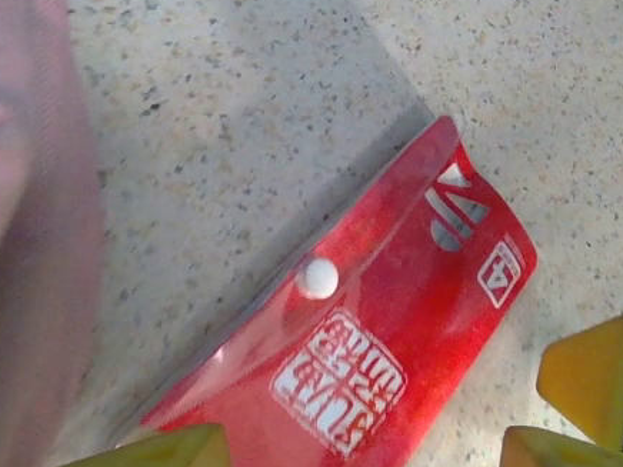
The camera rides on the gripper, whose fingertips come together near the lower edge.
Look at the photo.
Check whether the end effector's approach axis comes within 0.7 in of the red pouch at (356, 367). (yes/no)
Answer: no
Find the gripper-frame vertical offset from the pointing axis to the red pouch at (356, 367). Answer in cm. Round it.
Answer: down 4 cm
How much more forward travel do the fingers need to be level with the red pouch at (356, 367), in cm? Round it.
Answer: 7 cm
